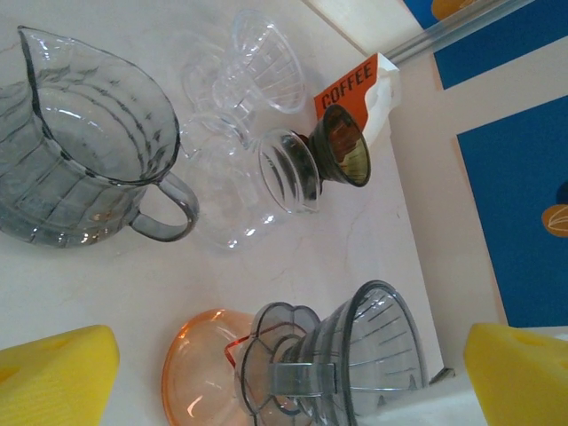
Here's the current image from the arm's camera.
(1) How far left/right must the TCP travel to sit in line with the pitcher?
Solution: 0.151 m left or so.
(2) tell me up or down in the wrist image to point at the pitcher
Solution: Head up to aim at the pitcher.
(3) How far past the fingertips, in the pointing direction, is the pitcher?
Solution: 0.195 m along the approach axis.
